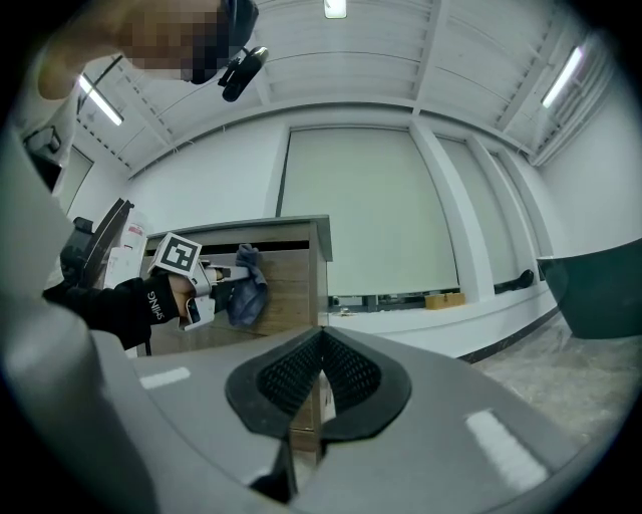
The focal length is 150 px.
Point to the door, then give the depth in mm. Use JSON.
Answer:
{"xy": [293, 274], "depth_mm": 344}

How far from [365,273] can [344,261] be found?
172 millimetres

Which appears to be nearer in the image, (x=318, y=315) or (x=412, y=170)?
(x=318, y=315)

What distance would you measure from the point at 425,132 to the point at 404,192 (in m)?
0.985

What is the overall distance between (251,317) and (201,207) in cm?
140.3

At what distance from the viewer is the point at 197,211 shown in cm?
112.0

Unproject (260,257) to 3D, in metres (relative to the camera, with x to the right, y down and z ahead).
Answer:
(-0.166, 0.013, 0.365)

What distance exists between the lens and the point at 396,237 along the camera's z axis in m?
1.100

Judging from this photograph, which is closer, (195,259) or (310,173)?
(195,259)

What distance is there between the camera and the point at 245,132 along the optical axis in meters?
1.443

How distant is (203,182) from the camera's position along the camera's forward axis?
48.51 inches

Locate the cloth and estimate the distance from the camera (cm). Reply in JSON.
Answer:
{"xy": [248, 288], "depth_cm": 31.6}

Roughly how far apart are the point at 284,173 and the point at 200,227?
119.8 cm

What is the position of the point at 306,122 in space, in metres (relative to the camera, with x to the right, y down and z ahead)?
(-0.236, -1.572, 1.499)

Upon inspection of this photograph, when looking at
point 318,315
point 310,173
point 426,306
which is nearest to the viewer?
point 318,315

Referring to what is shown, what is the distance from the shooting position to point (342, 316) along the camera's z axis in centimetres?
85.9

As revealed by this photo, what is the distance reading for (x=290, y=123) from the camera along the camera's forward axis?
4.913ft

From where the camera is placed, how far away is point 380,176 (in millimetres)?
1281

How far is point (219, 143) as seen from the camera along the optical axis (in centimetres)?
143.8
